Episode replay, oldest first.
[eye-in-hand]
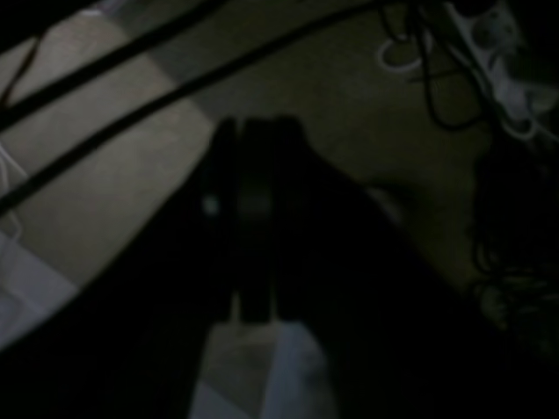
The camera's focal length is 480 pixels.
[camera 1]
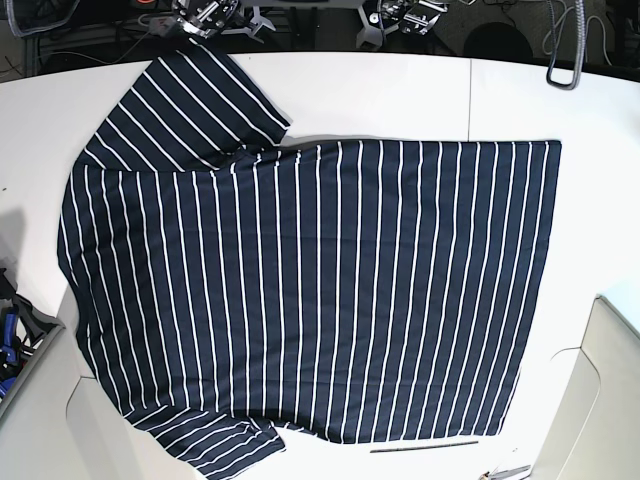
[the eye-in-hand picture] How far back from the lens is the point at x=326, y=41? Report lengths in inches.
27.8 in
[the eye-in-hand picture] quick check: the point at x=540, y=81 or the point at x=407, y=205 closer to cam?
the point at x=540, y=81
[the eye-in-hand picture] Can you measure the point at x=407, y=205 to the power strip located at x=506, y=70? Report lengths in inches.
13.3 in
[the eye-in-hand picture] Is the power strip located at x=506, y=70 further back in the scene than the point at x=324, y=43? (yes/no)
no
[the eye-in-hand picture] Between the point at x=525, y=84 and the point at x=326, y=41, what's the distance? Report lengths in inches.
11.1 in
